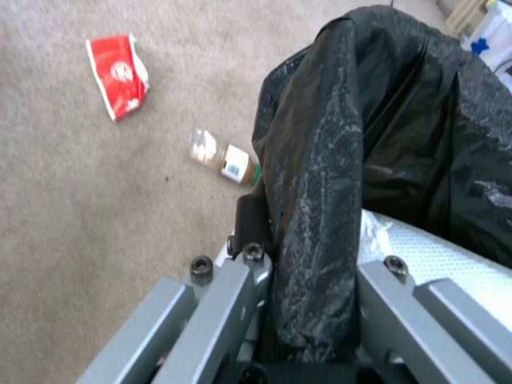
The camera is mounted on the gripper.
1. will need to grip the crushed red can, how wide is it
98 mm
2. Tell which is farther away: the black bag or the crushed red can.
the crushed red can
